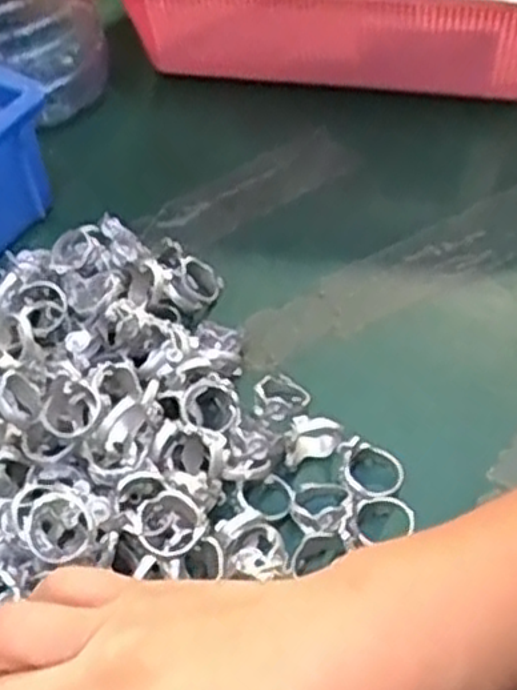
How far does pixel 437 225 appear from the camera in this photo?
1.557 feet

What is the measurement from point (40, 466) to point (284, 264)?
0.582 ft

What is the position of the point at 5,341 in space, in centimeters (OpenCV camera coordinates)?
(-11.2, -0.1, 38.5)

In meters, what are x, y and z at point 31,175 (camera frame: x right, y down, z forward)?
(-0.122, -0.090, 0.475)

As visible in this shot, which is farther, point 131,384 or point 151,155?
point 151,155

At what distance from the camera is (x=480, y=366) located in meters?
0.40

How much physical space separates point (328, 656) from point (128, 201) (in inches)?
13.28

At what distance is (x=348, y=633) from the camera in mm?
235

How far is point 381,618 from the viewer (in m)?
0.24

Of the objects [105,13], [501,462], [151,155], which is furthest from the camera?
[105,13]

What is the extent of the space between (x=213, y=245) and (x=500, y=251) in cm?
14.8

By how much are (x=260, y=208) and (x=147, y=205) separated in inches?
2.62

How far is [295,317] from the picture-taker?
1.447ft

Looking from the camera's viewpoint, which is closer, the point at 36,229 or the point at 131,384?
the point at 131,384

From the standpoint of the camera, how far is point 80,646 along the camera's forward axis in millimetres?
240

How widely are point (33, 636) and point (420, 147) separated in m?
0.38

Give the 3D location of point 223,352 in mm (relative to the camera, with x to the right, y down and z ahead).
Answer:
(-16, 4, 396)

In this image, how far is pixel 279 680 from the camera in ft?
0.74

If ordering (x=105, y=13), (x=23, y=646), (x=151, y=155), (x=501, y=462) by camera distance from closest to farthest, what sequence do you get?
(x=23, y=646), (x=501, y=462), (x=151, y=155), (x=105, y=13)

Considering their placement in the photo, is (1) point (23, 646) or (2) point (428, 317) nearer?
(1) point (23, 646)

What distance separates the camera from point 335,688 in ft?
0.75

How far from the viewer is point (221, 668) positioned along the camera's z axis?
227 millimetres

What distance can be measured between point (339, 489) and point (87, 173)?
0.27m
